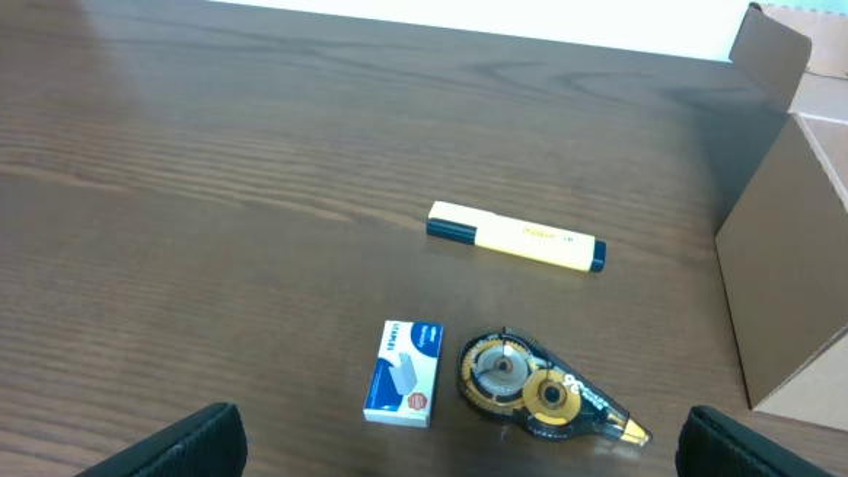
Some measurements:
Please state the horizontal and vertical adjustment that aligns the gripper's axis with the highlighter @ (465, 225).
5mm to the right / 41mm down

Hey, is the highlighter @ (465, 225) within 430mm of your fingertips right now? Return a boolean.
True

